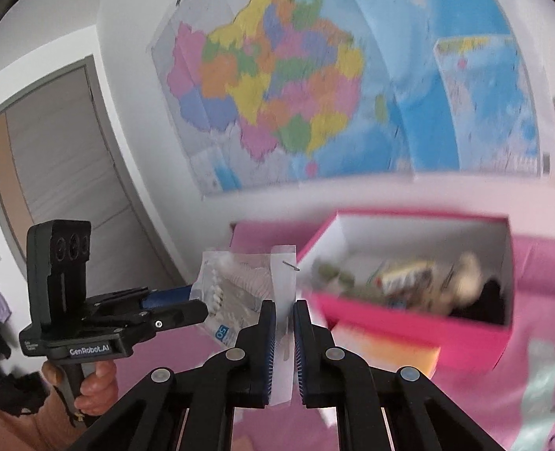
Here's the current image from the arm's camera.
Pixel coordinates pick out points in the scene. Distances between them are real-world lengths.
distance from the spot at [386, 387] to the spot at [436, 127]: 339 millimetres
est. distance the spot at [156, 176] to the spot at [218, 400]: 1268 millimetres
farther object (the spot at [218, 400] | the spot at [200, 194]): The spot at [200, 194]
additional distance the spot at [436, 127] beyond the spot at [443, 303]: 60 millimetres
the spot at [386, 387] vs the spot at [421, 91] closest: The spot at [386, 387]
